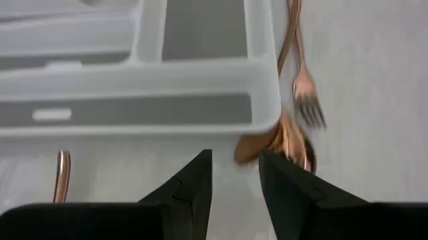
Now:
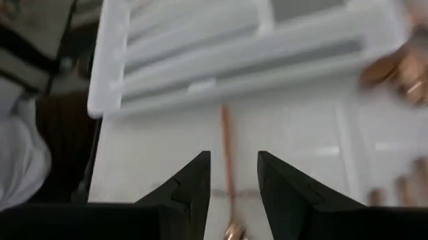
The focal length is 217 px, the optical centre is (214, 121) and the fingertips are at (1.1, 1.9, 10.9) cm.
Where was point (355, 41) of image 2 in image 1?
[244, 96]
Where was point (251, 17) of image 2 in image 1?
[126, 42]
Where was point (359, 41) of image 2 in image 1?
[248, 98]
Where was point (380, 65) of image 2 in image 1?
[252, 142]
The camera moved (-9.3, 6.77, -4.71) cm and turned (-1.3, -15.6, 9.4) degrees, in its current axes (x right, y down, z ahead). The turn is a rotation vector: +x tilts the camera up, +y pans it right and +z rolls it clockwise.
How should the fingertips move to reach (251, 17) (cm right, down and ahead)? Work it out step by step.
In image 1: (126, 42)
Lens distortion: small
Without the rotation = (126, 42) rotated by (1.3, 15.6, -9.4) degrees = (178, 52)
Disparity in x = 178 − 251 = -73 px
Pixels from centre = 178 − 214 = -36 px
Depth = (focal length × move right − pixels from centre × move ahead) / disparity = (217 × (-9.3) − (-36) × (-4.71)) / (-73) = (-2018.1 − 169.56) / (-73) = -2187.66 / (-73) = 30.0 cm
Right of the camera ≈ 5.3 cm
Down from the camera ≈ -14.6 cm
From the fingertips = (right, down, depth) − fingertips = (5.3, -14.6, 30.0) − (1.1, 1.9, 10.9) = (4.2, -16.5, 19.1) cm
Between the fingers? no
